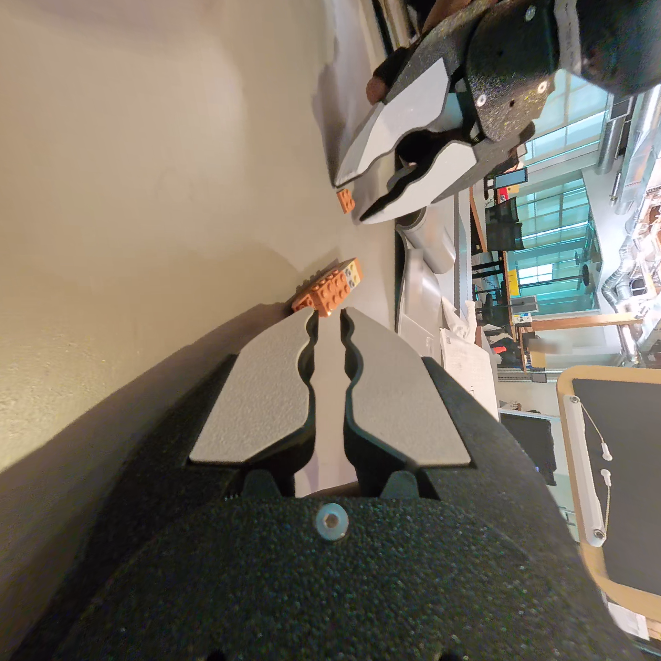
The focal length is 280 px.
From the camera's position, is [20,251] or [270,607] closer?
[270,607]

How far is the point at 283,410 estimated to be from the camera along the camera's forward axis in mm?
75

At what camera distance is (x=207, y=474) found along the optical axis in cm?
6.0

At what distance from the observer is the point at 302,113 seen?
0.615 ft

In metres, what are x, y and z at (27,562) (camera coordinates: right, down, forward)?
(-0.078, 0.059, 0.071)

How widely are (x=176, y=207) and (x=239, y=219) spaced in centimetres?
3.0

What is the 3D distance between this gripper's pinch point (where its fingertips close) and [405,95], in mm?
150

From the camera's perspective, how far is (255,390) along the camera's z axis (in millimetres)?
81

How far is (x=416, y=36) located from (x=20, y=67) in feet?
1.836

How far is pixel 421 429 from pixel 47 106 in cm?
14.2

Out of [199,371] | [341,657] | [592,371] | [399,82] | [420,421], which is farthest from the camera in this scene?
[592,371]

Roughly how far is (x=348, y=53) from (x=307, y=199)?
0.185 m

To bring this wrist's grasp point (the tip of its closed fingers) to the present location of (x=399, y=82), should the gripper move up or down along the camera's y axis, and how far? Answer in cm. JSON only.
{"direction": "up", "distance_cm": 14.3}

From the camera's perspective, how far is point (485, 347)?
5.832ft

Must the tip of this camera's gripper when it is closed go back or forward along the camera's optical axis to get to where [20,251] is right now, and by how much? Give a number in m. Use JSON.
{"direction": "back", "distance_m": 0.069}

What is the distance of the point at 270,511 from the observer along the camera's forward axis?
5.1 cm

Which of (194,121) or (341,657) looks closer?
(341,657)

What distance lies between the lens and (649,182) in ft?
14.159

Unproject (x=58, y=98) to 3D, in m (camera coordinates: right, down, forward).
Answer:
(-0.083, -0.071, 0.085)

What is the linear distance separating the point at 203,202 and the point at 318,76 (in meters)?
0.166

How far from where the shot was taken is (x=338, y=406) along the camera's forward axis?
0.190 m

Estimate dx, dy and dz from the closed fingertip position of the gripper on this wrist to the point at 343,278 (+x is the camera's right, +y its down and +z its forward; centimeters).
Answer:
(0.8, -2.3, 3.1)

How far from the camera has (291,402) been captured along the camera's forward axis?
0.078 m

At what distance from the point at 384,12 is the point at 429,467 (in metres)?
0.472

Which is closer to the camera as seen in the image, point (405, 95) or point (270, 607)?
point (270, 607)

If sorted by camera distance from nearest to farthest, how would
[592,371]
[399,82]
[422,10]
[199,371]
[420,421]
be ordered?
[420,421], [199,371], [399,82], [422,10], [592,371]

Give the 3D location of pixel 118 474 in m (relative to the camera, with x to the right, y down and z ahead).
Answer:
(-0.067, 0.046, 0.088)
